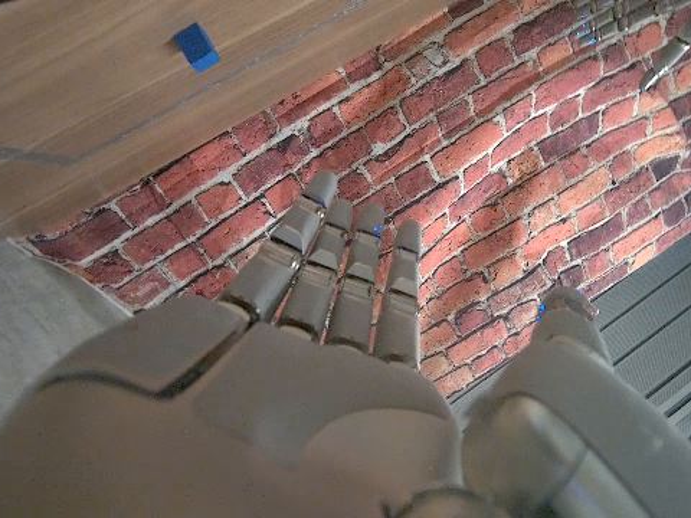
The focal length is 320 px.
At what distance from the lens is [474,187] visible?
82.0 cm

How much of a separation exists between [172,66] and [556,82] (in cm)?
83.6

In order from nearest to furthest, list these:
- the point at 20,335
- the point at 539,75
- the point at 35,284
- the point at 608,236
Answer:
the point at 20,335 → the point at 35,284 → the point at 539,75 → the point at 608,236

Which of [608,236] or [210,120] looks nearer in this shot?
[210,120]

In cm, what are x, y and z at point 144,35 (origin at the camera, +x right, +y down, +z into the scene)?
(-17.1, -17.8, 30.1)

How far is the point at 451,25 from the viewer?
0.739 metres

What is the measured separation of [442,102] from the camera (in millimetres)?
744

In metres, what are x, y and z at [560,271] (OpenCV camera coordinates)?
(0.615, 0.033, 0.866)

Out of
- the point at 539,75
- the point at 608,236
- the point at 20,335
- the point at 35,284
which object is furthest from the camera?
the point at 608,236

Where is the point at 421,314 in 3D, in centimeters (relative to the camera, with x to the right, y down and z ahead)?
(22.0, 14.9, 90.8)

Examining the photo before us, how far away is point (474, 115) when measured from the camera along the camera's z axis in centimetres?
74.5

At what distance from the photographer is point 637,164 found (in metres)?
0.856

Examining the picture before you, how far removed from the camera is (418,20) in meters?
0.717

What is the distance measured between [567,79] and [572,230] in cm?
35.8

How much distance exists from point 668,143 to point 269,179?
1.122 meters

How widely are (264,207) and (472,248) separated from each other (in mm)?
550

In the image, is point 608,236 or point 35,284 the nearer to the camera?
point 35,284

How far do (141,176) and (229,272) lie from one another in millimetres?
248

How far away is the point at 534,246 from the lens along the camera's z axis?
833mm

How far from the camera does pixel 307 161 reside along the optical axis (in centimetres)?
78.8

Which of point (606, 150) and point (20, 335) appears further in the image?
point (606, 150)

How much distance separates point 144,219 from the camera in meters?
0.748

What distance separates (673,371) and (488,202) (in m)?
1.277
